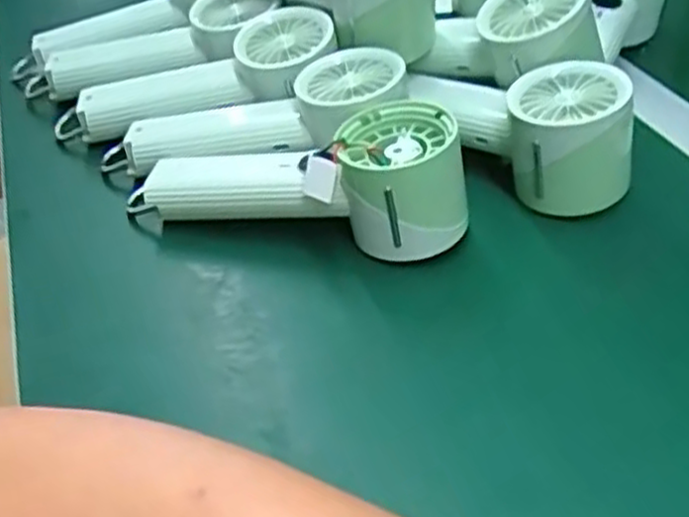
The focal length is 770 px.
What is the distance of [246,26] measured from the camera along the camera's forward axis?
0.484 metres

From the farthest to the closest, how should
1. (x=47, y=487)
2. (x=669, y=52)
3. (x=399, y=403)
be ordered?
(x=669, y=52) → (x=399, y=403) → (x=47, y=487)

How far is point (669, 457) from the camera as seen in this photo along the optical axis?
32.3 centimetres

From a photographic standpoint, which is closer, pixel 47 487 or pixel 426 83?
pixel 47 487

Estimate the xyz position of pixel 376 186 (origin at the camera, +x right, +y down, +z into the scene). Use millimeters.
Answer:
(16, -35, 376)

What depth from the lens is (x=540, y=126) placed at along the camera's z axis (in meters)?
0.403

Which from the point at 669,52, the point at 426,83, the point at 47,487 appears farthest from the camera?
the point at 669,52

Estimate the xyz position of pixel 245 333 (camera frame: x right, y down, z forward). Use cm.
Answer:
(-4.9, 3.7, 37.8)

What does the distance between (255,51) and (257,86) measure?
0.078 feet

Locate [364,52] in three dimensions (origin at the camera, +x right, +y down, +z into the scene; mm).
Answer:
(12, -119, 449)

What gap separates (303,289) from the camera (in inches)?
15.53

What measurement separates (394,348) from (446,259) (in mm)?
66

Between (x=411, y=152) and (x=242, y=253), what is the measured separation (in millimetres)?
106

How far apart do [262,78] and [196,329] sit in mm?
162

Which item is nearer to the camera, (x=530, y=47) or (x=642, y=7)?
(x=530, y=47)

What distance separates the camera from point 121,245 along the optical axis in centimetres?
46.1

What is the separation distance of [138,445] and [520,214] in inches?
10.65

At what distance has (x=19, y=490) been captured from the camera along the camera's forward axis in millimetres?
228

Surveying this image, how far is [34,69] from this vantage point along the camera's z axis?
1.825 feet

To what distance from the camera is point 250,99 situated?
0.475 m

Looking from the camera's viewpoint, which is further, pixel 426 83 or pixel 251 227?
pixel 426 83

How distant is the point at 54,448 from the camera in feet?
0.794
